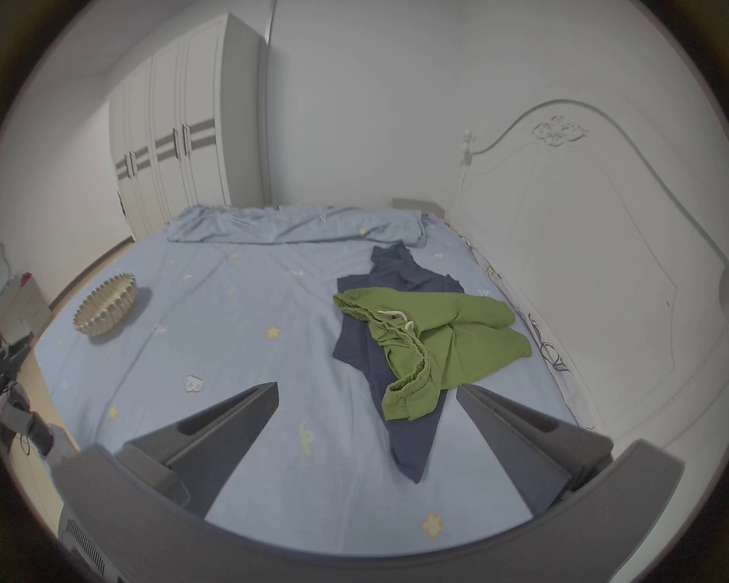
Please report the distance between the lens and point <471, 254>. Roughly is fine. Answer: 80 cm.
Camera-to-point <256, 267> range? Roughly is fine. Answer: 61 cm.
Based on this photo, what's the distance between point <445, 182> and point <446, 395>? Roughly is fine. Answer: 172 cm.
Is point <399, 384> farther from the camera than point <445, 182>? (yes/no) Answer: No.
